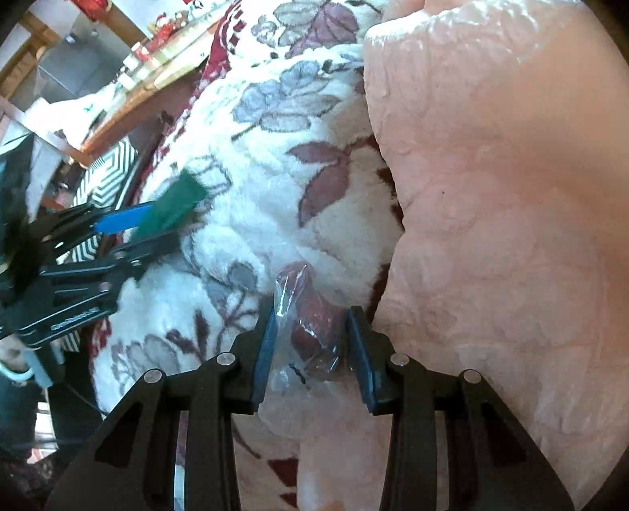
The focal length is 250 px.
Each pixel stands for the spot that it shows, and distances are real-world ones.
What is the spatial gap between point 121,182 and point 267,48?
0.997ft

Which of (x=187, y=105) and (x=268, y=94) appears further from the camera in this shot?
(x=187, y=105)

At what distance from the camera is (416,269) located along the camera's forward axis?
0.123 meters

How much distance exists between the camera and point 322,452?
0.116 metres

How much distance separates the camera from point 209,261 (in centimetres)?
16.8

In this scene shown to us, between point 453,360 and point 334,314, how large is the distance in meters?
0.063

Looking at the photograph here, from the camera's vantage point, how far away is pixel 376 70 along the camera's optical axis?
4.20 inches

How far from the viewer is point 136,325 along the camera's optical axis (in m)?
0.188

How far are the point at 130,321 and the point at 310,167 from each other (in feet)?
0.746

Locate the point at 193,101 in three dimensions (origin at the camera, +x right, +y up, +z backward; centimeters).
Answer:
(-18.9, 24.0, -29.9)

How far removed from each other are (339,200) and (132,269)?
14.8 centimetres

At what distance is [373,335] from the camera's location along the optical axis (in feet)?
0.313

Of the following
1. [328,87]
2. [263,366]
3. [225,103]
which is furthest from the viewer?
[225,103]

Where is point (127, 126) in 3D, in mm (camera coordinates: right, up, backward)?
(-687, 477, -621)

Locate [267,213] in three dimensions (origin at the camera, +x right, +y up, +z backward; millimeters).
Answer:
(-34, 31, -176)

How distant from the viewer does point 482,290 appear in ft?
0.283

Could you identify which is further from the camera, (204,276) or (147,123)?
(147,123)

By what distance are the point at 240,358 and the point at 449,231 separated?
0.345ft

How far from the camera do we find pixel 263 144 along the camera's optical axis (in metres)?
0.200

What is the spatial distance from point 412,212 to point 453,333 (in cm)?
7.1

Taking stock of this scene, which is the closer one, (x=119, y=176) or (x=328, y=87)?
(x=328, y=87)

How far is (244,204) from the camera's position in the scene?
0.183 metres

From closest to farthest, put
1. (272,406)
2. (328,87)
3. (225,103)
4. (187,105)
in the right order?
(272,406)
(328,87)
(225,103)
(187,105)
